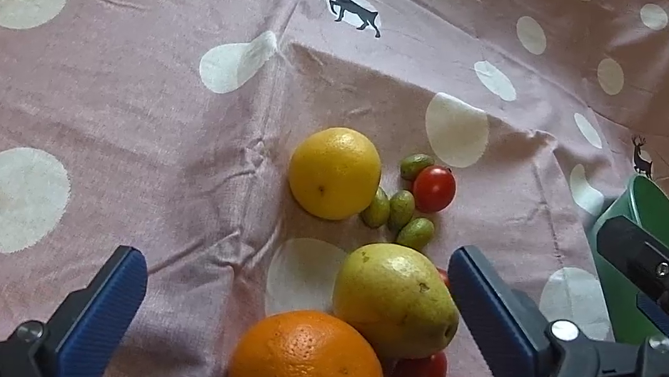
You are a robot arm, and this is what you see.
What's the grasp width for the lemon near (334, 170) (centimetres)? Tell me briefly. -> To fit around the lemon near (334, 170), the fingers should spread 5.2 centimetres.
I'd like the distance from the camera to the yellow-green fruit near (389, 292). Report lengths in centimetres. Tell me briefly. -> The yellow-green fruit near (389, 292) is at a depth of 15.3 centimetres.
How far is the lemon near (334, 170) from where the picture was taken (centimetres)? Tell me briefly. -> The lemon near (334, 170) has a depth from the camera of 19.9 centimetres.
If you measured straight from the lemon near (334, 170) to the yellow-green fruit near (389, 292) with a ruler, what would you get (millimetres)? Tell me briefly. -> The lemon near (334, 170) and the yellow-green fruit near (389, 292) sit about 71 millimetres from each other.
